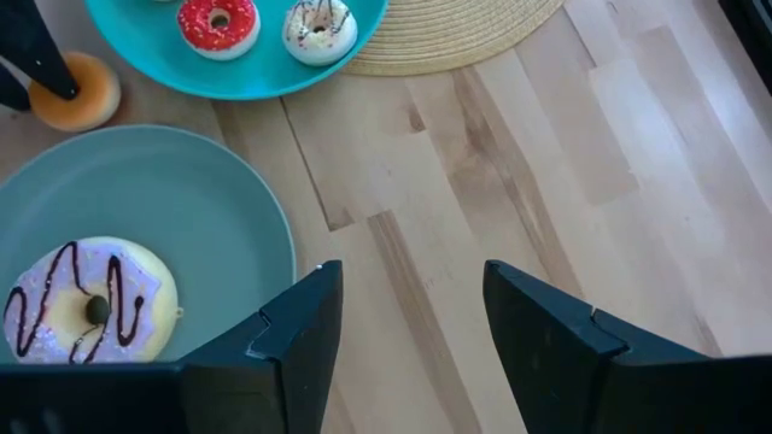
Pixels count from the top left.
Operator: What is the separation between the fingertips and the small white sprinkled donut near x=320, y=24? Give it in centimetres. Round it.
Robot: 21cm
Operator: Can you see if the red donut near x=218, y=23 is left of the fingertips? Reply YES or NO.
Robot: YES
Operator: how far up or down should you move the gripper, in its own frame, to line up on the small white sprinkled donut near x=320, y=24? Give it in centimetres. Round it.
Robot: up 8cm
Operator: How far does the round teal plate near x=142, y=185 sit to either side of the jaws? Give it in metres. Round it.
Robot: left 0.16m
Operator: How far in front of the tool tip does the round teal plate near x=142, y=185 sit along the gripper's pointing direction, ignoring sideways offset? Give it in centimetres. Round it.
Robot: 14cm
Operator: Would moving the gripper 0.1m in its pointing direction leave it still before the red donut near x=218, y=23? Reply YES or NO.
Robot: YES
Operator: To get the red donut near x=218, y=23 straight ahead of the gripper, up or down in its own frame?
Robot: up
